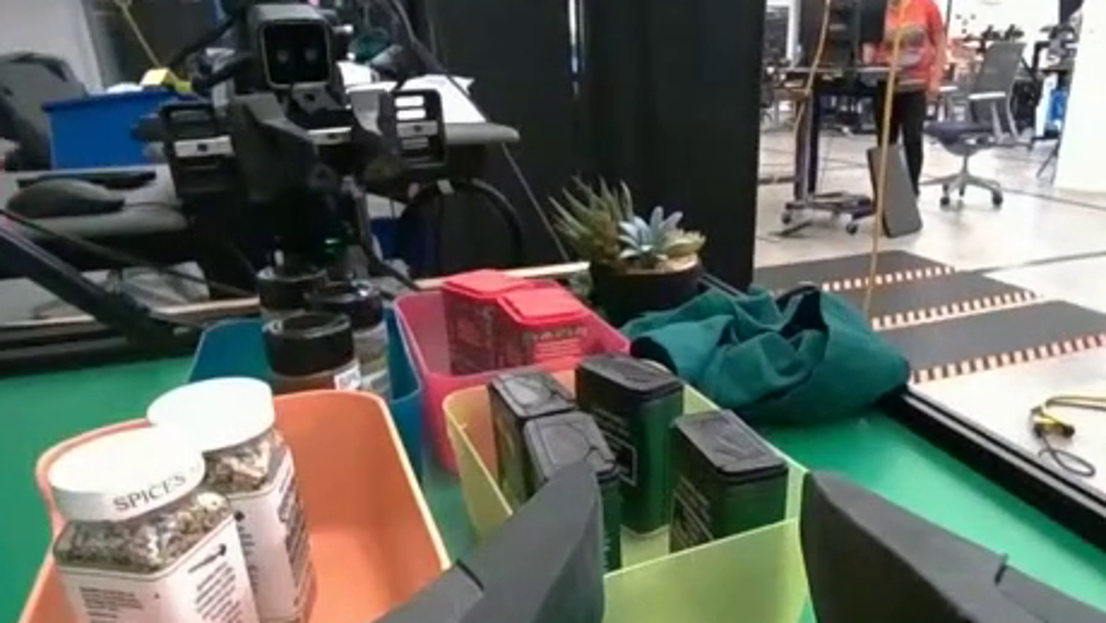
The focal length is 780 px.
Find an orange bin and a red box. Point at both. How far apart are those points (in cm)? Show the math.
Orange bin: at (376, 549), depth ~ 38.2 cm
Red box: at (542, 328), depth ~ 49.0 cm
Offset in the image plane ~ 13.3 cm
Depth offset = 49.0 - 38.2 = 10.8 cm
Total distance = sqrt(offset in the image plane**2 + depth offset**2) = sqrt(13.3**2 + 10.8**2) = 17.1 cm
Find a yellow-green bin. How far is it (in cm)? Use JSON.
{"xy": [703, 602], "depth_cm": 29.9}
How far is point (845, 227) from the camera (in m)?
5.010
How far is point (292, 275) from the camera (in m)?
0.501
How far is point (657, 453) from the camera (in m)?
0.393
